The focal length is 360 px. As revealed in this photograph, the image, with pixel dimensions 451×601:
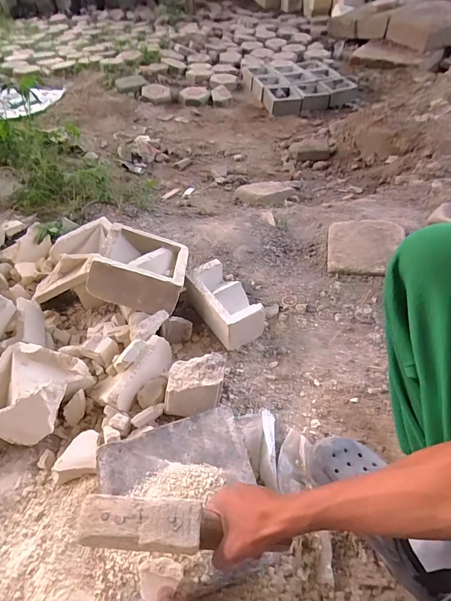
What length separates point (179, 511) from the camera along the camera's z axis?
417 mm

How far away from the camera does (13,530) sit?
0.575 m

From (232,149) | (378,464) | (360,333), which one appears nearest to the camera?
(378,464)

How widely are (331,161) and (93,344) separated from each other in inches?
60.71

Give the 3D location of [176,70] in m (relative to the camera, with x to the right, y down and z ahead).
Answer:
(-0.323, -1.527, 2.406)

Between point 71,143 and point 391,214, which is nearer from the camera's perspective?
point 391,214

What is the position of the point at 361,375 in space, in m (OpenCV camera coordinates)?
(0.287, 0.159, 0.769)

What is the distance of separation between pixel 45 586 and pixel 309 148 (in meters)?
1.917

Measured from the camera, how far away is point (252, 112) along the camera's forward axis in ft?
7.363

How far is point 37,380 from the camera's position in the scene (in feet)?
2.262

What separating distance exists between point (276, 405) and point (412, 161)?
49.45 inches

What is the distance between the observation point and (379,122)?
1.619 metres

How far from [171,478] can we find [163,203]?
121.0 centimetres

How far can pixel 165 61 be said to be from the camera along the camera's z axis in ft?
7.849

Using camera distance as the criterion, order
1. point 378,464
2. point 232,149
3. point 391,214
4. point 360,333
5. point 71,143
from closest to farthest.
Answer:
point 378,464 → point 360,333 → point 391,214 → point 71,143 → point 232,149

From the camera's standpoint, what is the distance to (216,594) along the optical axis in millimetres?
497

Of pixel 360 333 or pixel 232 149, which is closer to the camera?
pixel 360 333

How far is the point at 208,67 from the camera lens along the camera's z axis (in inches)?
96.91

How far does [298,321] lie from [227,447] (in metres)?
0.374

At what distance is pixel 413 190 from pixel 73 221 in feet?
3.832

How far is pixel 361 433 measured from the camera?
0.690 m

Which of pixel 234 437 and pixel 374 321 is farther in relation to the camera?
pixel 374 321

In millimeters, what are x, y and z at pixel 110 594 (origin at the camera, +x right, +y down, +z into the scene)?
(-154, 394, 486)
